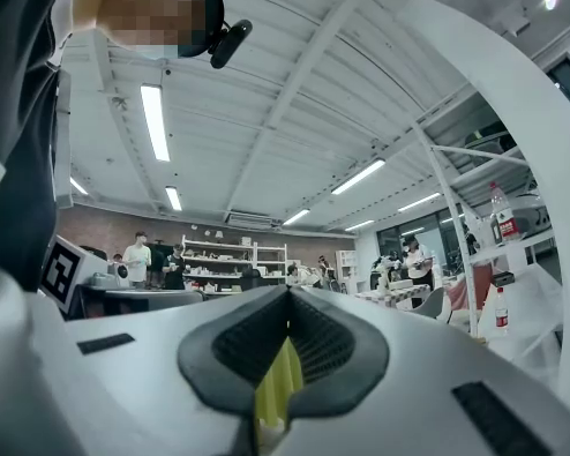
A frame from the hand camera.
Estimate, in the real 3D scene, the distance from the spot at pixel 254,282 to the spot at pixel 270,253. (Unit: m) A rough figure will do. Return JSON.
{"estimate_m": 2.1}
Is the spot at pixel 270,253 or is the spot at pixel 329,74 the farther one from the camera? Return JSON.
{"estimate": "spot at pixel 270,253"}
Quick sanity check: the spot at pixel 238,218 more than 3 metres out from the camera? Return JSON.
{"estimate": true}
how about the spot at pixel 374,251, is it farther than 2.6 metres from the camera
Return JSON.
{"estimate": true}
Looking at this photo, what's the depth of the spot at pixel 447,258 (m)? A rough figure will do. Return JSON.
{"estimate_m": 4.0}
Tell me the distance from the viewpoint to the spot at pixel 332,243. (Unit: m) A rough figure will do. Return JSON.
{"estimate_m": 6.2}
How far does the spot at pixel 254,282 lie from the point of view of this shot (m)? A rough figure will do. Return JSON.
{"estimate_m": 3.5}
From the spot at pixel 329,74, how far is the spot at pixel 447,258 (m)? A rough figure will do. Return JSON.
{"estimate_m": 5.6}
